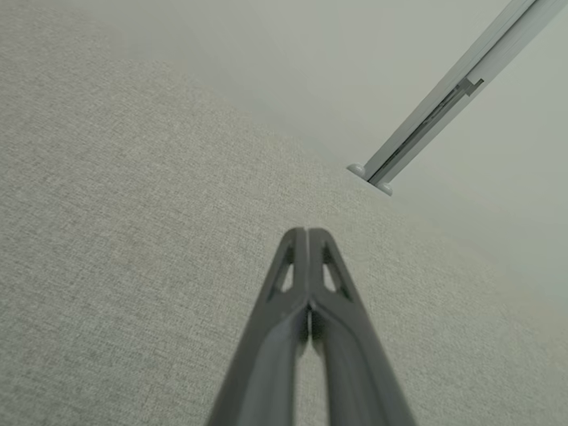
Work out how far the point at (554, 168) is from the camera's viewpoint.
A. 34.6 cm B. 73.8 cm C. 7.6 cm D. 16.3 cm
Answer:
B
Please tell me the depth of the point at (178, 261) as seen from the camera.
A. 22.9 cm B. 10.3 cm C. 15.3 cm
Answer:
A
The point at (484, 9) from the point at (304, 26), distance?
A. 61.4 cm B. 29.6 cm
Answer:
B
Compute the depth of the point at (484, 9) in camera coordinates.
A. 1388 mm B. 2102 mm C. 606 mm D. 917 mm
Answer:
C
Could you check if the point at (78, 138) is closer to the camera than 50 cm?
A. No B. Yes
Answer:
B
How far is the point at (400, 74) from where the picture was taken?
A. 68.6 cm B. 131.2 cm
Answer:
A
